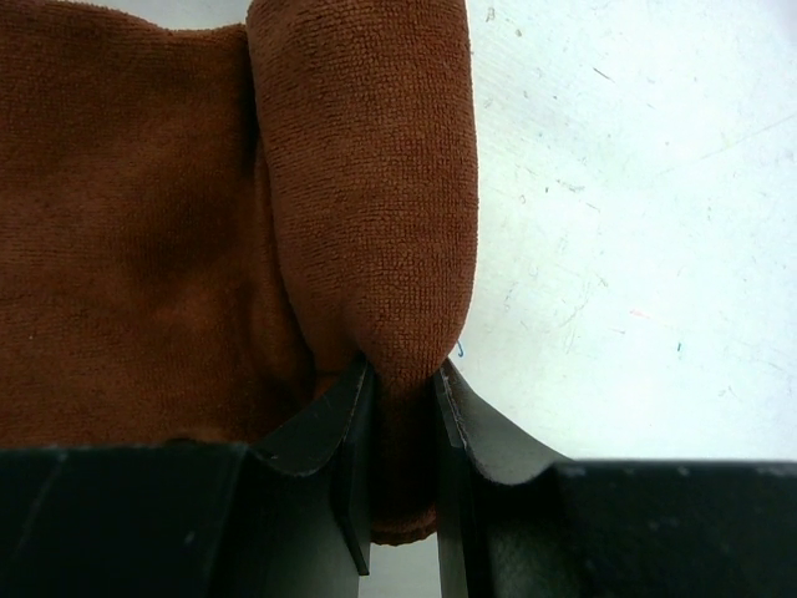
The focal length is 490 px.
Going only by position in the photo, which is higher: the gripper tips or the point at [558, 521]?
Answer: the gripper tips
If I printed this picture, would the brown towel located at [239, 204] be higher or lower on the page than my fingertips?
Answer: higher
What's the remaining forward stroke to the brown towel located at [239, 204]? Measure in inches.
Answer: approx. 1.6 in
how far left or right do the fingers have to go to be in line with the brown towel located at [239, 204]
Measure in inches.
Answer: left by 2.1 in
